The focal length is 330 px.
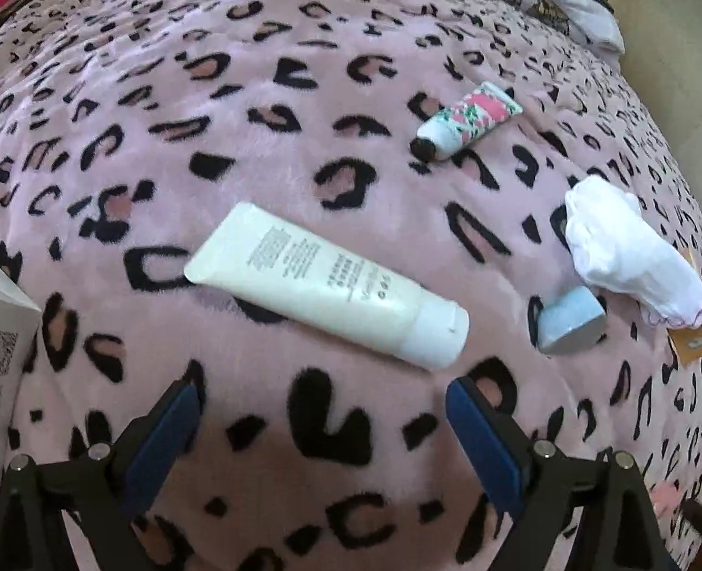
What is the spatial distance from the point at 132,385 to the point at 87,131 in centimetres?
17.3

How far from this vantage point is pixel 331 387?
11.8 centimetres

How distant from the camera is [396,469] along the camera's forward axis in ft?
0.372

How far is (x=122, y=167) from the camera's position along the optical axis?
0.453ft

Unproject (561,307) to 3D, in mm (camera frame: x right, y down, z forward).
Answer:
(110, 11, 143)

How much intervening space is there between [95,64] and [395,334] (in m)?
0.338

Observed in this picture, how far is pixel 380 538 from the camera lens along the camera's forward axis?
0.344ft

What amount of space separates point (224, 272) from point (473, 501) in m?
0.142

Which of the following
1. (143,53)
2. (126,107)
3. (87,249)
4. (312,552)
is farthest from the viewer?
(143,53)

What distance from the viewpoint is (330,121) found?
17.0cm

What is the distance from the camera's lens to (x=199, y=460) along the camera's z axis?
104 mm

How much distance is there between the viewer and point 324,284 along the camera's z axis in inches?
4.49

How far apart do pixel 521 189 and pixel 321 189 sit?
0.130m

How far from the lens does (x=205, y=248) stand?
116 mm

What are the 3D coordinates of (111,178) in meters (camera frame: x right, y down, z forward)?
(-0.129, -0.060, 0.136)

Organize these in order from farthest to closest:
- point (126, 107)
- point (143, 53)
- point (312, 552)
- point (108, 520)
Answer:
point (143, 53) > point (126, 107) > point (312, 552) > point (108, 520)

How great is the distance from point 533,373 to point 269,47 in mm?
272

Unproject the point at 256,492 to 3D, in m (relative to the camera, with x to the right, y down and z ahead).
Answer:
(-0.035, 0.080, 0.104)

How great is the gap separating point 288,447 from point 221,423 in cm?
2.7

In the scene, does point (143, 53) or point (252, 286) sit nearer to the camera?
point (252, 286)

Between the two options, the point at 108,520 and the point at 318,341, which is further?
the point at 318,341

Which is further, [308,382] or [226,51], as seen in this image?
[226,51]

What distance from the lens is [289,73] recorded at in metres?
0.181
